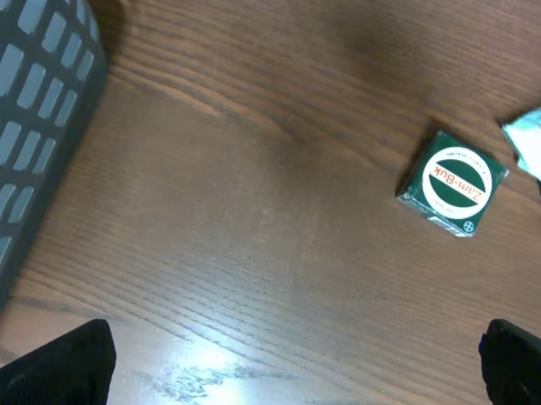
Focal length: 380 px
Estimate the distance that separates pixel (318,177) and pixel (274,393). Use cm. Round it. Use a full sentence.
The vector from pixel (318,177) to pixel (274,393) has a length of 18 cm.
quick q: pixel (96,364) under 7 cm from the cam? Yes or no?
No.
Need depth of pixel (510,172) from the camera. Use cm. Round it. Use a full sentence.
In camera coordinates, pixel (510,172) has a depth of 31 cm.
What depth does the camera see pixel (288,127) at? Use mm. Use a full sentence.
From the viewpoint of this photo, pixel (288,127) is 321 mm away.
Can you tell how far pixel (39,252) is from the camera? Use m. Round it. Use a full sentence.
Pixel (39,252) sits 0.31 m from the camera.
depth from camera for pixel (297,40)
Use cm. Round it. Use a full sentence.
Seen from the camera, pixel (297,40) lies at a depth of 33 cm.
